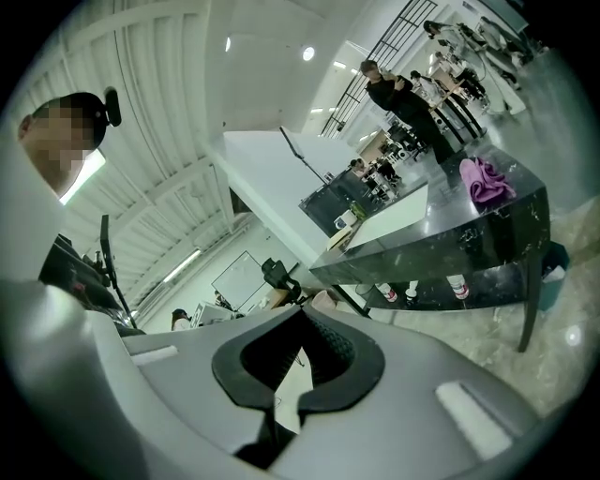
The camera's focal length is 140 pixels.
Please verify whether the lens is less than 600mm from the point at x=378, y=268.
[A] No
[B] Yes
B
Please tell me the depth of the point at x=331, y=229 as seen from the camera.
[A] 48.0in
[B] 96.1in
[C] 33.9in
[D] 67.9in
D
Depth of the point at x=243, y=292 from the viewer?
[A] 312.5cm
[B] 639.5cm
A
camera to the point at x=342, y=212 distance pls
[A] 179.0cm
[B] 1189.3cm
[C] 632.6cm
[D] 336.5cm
A
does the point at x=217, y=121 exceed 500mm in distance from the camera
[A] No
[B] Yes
B
